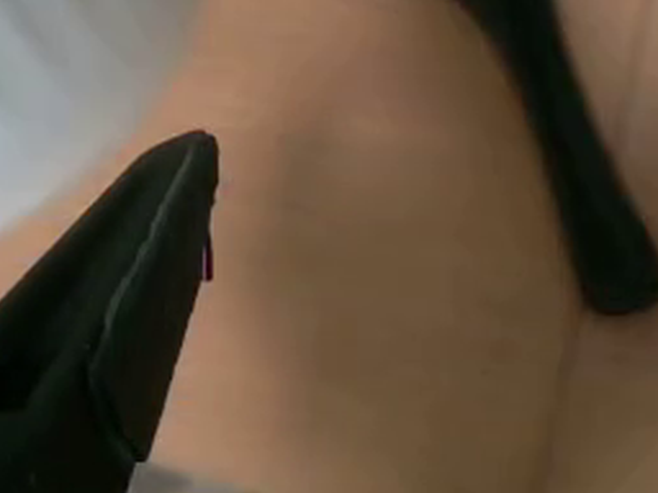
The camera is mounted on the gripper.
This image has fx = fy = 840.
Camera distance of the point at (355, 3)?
29.4 cm.
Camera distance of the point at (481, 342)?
23.7 cm.
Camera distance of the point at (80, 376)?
8.9 cm.
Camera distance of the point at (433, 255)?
25.0 cm.
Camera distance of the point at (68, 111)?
23.2 cm.
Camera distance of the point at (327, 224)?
25.7 cm.
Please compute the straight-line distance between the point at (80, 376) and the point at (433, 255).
17.0 cm.
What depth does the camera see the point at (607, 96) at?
26.8 cm.
